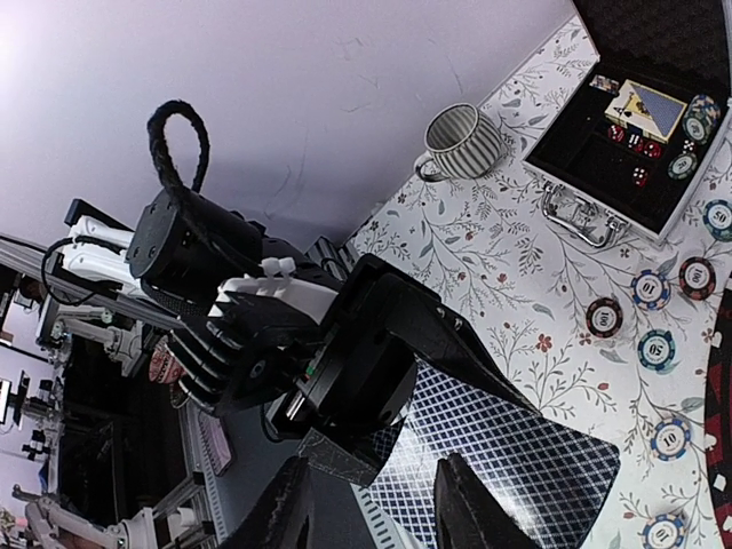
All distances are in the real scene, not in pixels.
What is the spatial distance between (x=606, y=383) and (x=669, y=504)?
140 mm

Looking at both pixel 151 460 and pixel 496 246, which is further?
pixel 151 460

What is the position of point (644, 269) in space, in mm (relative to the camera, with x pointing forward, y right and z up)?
(336, 288, 3)

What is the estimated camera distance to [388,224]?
0.612 meters

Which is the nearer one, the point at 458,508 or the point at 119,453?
the point at 458,508

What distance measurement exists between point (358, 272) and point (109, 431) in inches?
150.77

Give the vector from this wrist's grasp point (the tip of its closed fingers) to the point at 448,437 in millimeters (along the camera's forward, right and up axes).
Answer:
(35, 27, -6)

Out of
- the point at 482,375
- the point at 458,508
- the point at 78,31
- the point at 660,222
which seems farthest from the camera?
the point at 78,31

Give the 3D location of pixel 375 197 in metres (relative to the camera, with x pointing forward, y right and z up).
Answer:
(0.696, 0.014, 0.136)

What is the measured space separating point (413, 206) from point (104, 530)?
1024 millimetres

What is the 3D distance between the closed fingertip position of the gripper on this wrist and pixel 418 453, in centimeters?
4.7

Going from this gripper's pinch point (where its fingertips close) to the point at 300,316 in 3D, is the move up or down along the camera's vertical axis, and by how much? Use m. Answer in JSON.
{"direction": "up", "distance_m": 0.037}

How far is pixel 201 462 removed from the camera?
2.324 feet

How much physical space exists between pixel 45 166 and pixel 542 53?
817 millimetres

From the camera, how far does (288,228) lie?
68.8 centimetres

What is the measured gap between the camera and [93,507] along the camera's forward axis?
2.240 meters

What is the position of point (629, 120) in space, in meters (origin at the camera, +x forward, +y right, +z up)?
(0.369, 0.312, 0.181)

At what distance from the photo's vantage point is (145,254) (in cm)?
17.8

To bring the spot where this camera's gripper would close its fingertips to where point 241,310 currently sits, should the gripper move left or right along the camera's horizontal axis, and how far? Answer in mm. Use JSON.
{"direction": "left", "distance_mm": 37}

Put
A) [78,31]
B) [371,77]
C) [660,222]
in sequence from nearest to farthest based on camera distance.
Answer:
[660,222] → [78,31] → [371,77]

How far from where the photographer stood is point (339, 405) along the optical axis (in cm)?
17.0

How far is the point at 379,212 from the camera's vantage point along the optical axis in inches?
25.21

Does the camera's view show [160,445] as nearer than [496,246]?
No

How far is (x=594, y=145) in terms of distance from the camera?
40.8 cm

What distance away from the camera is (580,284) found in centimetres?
38.1

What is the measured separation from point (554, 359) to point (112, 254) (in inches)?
17.84

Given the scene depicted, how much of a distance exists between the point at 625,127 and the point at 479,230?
0.236 metres
